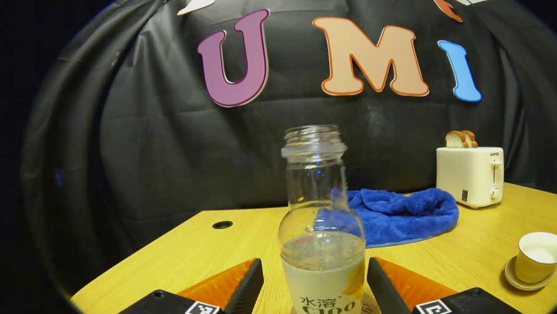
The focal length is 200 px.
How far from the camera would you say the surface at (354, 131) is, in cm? approximately 49.3 cm
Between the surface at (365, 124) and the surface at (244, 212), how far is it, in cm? approximately 42.8 cm
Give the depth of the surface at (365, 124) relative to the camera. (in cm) approximately 48.6 cm
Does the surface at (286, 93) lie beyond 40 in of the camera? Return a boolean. false
